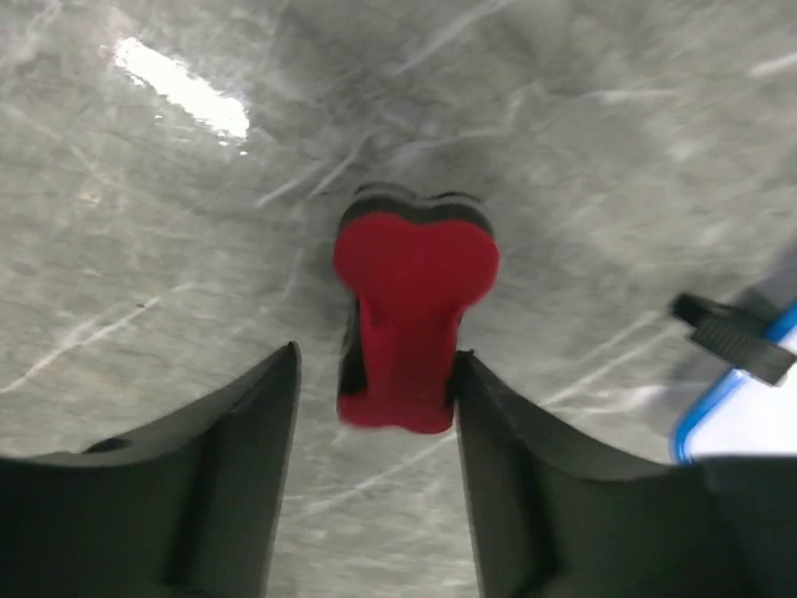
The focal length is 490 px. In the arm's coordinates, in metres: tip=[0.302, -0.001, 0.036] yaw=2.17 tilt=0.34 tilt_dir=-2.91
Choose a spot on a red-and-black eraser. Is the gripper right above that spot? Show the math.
Red-and-black eraser: pixel (411, 299)
Going straight down, the gripper lands at: (377, 360)
Error right in the picture: about 0.007 m
Error up in the picture: about 0.032 m
Picture right, in the arm's axes = (cos(yaw), sin(yaw)) = (cos(2.17), sin(2.17)) = (-0.564, 0.826)
Picture up, in the arm's axes = (-sin(yaw), cos(yaw)) = (-0.826, -0.564)
Move = error right * picture right + error up * picture up = 0.007 * (-0.564, 0.826) + 0.032 * (-0.826, -0.564) = (-0.030, -0.012) m
Target = tip + move = (0.302, -0.001) + (-0.030, -0.012) = (0.272, -0.013) m
Distance to move = sqrt((-0.030)^2 + (-0.012)^2) = 0.032 m
Lined up (within 0.02 m)? 0.032 >= 0.02, so no
